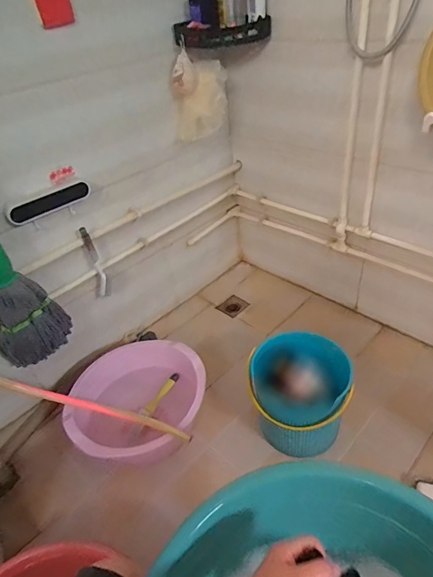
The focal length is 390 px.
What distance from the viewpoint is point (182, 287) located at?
156.5cm

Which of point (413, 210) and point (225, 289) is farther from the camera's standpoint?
point (225, 289)

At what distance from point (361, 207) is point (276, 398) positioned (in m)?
0.657

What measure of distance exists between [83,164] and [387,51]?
84.4cm

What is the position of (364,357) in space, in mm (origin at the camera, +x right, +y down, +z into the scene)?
(531, 247, 1377)

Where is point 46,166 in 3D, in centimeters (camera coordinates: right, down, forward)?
(-43.9, -31.4, 101.1)

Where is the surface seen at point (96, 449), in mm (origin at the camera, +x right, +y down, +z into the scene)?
(-310, 415, 1001)

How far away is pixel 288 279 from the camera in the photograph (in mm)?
1677

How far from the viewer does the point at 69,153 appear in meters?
1.088

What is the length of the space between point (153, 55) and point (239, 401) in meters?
1.153

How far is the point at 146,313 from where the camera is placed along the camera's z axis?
147.3 centimetres

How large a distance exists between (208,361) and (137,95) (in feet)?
3.058

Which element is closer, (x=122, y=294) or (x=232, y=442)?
(x=232, y=442)

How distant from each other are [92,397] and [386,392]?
95.3cm

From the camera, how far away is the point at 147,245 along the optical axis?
135.1cm

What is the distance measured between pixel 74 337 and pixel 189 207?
1.999ft

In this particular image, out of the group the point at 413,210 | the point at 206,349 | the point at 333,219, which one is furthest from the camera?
the point at 206,349

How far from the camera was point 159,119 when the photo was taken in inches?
49.93

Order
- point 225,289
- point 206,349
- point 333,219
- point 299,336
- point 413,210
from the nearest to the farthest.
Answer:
point 299,336, point 413,210, point 333,219, point 206,349, point 225,289

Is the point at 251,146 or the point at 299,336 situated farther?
the point at 251,146

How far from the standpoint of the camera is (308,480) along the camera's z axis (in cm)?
52.5

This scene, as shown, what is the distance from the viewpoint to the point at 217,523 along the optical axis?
50.4cm

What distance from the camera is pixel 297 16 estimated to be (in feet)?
3.596
